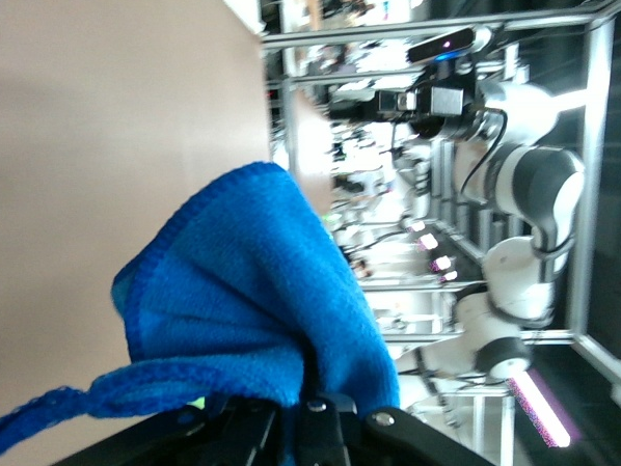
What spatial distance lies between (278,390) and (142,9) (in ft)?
2.394

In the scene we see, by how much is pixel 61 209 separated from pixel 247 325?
1.440 feet

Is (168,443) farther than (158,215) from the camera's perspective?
No

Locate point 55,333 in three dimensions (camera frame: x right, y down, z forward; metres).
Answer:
(-0.287, 0.114, 0.456)

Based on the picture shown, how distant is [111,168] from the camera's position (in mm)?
569

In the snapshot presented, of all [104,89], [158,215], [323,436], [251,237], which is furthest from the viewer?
[158,215]

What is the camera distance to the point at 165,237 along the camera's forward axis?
0.130m

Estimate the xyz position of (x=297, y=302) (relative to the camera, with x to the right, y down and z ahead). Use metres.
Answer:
(-0.004, 0.022, 0.127)

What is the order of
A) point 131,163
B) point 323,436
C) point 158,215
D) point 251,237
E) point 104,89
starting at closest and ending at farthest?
point 323,436 → point 251,237 → point 104,89 → point 131,163 → point 158,215

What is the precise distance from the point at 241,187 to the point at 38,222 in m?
0.411

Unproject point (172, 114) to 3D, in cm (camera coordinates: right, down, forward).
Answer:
(-25.4, -21.9, 75.1)

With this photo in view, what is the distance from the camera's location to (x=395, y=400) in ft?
0.429

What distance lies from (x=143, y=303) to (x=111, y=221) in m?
0.493

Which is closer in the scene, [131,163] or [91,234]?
[91,234]

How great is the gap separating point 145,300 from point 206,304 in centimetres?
1.8

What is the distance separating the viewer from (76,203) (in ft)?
1.631

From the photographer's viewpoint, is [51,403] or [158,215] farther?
[158,215]

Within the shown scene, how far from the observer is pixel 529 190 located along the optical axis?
0.506 metres

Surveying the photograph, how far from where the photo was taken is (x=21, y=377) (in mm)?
409

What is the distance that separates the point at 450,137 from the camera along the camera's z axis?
507mm

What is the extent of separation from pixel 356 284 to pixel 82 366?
0.480 metres

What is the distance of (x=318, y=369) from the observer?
0.135m

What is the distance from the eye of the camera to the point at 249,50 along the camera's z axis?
4.199ft
